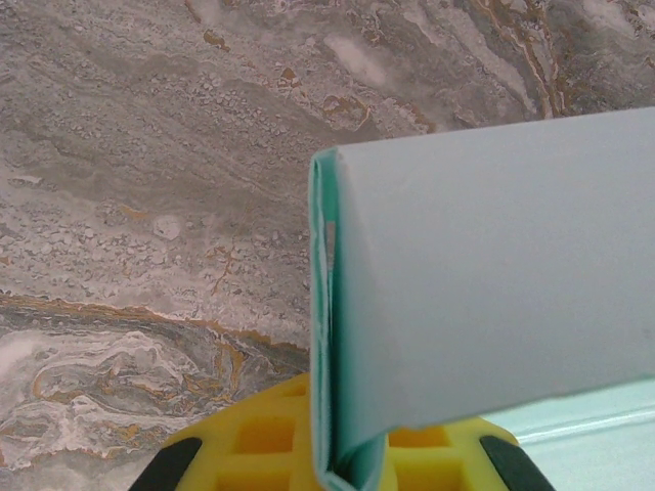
pixel <436, 118>/pixel <69, 131> farther from lens: Pixel <436, 118>.
sensor-to-pixel <305, 235> distance: 181 millimeters.
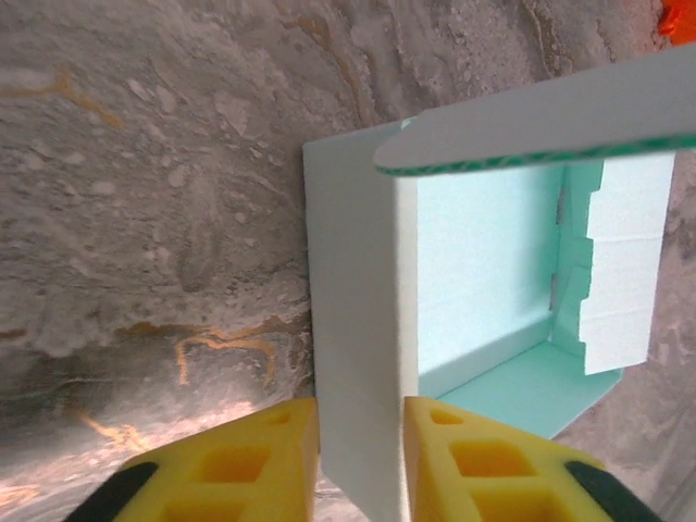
pixel <160, 211>/pixel <434, 427> farther from lens: Pixel <160, 211>.
sensor-to-pixel <399, 473> distance: 101 millimeters.
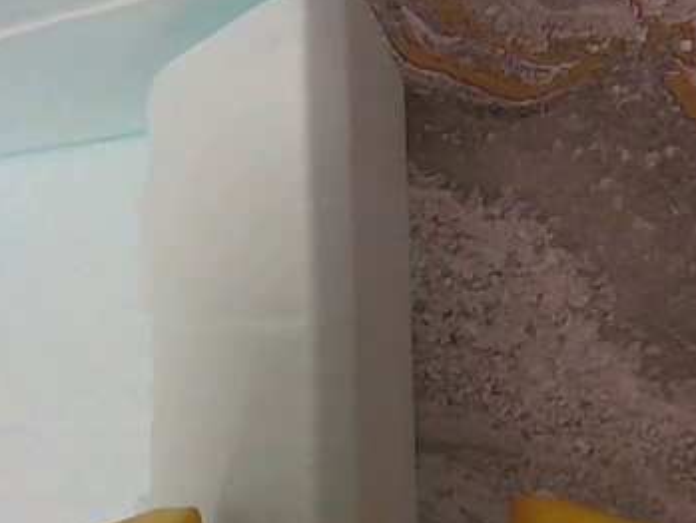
pixel <467, 310>/pixel <166, 12> farther from lens: Pixel <467, 310>.
sensor-to-pixel <118, 162> distance: 148 millimeters.
